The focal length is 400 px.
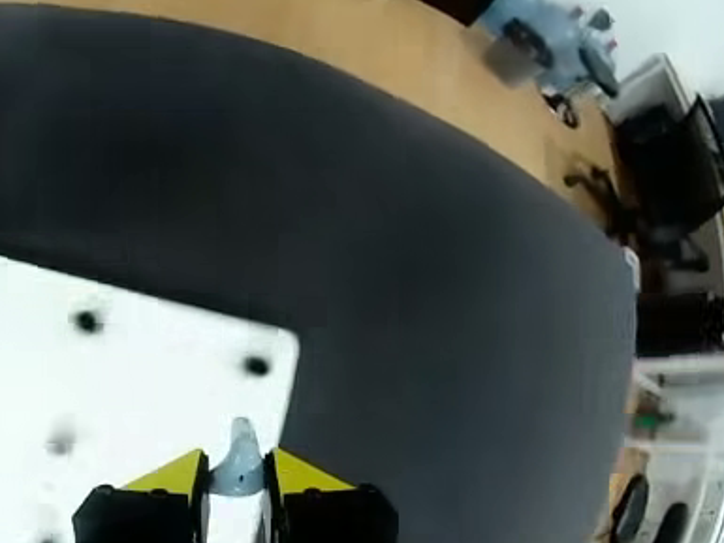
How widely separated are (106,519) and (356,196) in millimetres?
207

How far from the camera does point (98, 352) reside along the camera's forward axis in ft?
0.49

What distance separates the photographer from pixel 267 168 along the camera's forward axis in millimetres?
214

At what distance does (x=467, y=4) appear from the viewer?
151.5 cm

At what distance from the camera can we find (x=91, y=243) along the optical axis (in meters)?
0.16

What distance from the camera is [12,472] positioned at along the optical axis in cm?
11.6

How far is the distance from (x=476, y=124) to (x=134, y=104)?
144.4 centimetres

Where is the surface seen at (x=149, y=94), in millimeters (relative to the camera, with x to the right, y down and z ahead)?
(-116, -108, 193)

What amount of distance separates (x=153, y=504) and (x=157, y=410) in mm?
103

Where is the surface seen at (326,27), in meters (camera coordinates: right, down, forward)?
(-0.068, -0.887, 1.252)

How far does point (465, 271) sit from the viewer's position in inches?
10.23

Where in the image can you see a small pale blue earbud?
(239, 449)

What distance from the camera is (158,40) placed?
0.667 ft

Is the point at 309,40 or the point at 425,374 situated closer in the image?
the point at 425,374

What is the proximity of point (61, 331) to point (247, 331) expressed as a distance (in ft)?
0.30

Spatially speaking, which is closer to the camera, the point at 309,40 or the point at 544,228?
the point at 544,228

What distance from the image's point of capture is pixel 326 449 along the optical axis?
0.20 metres

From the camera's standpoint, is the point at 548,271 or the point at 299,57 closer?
the point at 299,57
